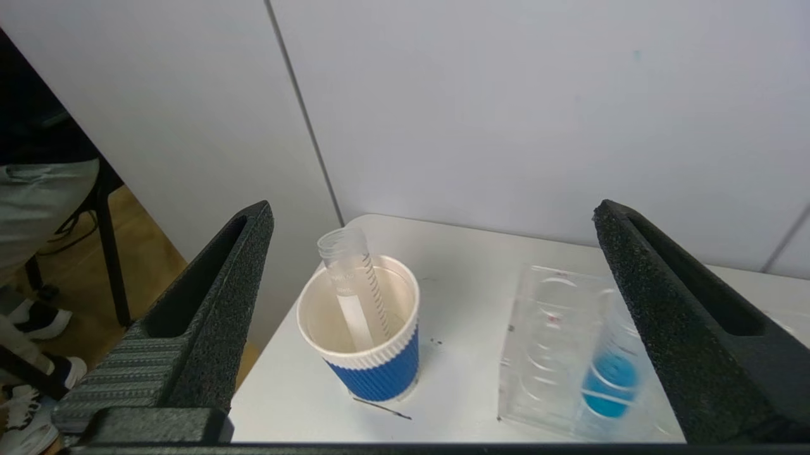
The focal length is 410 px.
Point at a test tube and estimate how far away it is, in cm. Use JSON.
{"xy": [342, 245], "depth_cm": 30.8}
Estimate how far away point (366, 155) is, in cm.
42.7
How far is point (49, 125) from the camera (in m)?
1.071
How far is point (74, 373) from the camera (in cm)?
126.3
